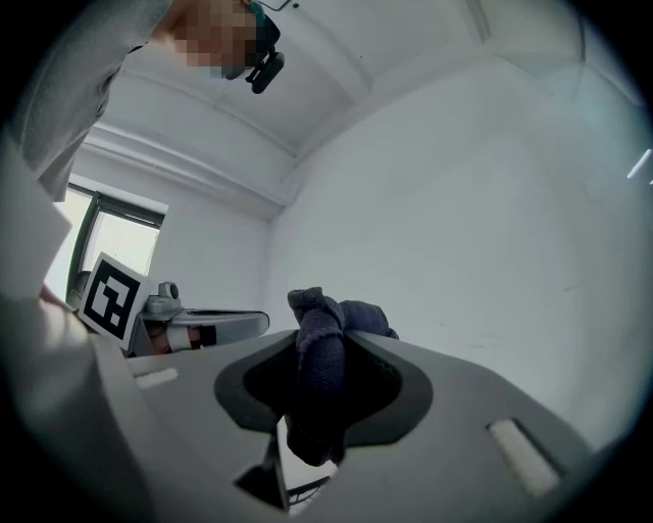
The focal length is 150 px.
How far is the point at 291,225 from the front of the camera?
1.426 m

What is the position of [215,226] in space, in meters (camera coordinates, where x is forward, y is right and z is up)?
(1.359, -1.130, 0.315)

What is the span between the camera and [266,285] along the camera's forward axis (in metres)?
1.497

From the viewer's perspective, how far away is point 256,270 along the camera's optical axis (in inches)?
63.40

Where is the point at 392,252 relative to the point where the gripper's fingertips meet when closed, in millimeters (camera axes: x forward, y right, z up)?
(569, 307, 73)

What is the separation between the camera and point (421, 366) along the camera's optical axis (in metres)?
0.054

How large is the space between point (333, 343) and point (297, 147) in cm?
278.9

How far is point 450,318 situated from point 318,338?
606mm

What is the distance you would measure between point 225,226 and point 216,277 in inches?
21.16

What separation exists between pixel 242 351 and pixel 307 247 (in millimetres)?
1100

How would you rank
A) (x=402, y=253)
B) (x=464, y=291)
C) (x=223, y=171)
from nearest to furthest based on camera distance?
(x=464, y=291) < (x=402, y=253) < (x=223, y=171)

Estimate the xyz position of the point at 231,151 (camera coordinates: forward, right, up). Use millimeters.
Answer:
(1464, -1149, 1267)

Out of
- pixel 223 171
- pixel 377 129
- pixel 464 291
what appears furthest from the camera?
pixel 223 171

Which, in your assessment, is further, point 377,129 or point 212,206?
point 212,206

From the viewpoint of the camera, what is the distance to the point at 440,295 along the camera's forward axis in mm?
492

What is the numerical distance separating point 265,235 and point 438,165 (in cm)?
173.4

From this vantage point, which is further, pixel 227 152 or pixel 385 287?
pixel 227 152

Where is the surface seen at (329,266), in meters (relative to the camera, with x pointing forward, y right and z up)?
(0.950, 0.014, -0.055)

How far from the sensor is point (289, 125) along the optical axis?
179.0 centimetres

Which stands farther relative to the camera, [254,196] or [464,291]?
[254,196]

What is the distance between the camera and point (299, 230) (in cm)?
129.7

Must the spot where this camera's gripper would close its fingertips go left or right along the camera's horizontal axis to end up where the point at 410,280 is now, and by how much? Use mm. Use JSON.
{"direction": "right", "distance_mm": 354}

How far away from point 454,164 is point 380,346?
2.719ft

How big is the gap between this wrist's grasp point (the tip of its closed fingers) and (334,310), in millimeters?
23

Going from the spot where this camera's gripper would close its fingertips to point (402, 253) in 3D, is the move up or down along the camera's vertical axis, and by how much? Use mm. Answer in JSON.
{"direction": "up", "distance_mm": 68}

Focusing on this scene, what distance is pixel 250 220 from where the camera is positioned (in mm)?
1646

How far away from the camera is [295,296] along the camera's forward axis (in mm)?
107
